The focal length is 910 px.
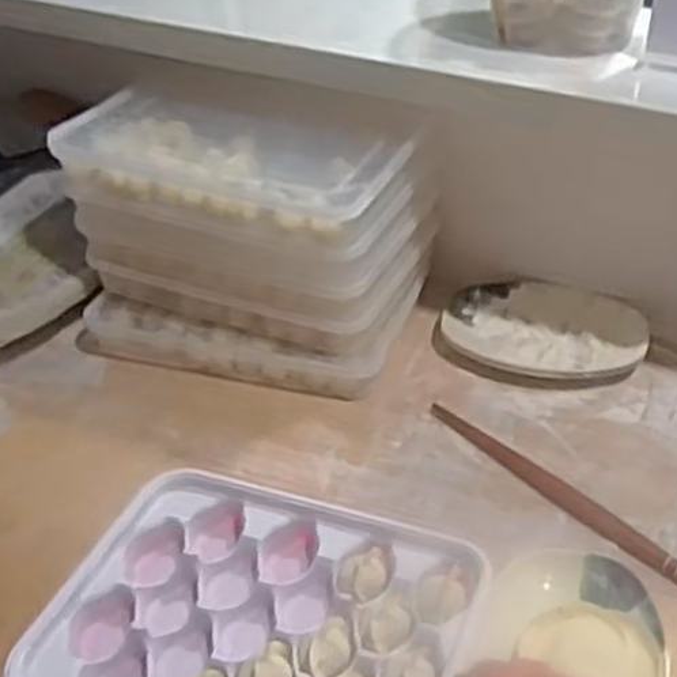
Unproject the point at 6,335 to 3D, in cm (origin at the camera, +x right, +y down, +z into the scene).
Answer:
(-29.8, 0.2, 88.8)

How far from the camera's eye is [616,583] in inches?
25.03

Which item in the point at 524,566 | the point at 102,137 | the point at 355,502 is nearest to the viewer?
the point at 524,566

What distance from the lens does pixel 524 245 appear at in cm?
94.2

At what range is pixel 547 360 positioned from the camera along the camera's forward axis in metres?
0.864

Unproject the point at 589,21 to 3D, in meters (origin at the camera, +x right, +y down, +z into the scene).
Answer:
(0.207, -0.256, 0.773)

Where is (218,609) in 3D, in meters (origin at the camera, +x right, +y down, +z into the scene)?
(-0.086, 0.194, 0.647)

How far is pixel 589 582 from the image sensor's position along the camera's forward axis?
25.32 inches

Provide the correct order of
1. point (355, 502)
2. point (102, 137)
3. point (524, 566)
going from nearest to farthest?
point (524, 566)
point (355, 502)
point (102, 137)

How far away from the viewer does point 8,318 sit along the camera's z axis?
0.886 meters

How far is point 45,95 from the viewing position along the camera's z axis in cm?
116.9

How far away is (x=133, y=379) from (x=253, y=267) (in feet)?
0.512

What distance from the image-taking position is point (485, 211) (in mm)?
931

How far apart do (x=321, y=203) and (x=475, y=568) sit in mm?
331

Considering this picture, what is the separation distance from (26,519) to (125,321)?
0.256m

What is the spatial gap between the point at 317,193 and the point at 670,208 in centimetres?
35.3

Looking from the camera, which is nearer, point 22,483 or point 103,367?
point 22,483

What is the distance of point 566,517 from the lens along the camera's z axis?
71.5 centimetres

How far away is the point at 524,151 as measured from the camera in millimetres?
899

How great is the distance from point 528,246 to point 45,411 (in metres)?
0.490

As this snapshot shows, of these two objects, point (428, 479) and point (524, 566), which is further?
point (428, 479)

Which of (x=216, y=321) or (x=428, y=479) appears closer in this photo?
(x=428, y=479)

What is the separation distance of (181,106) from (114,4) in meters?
0.117
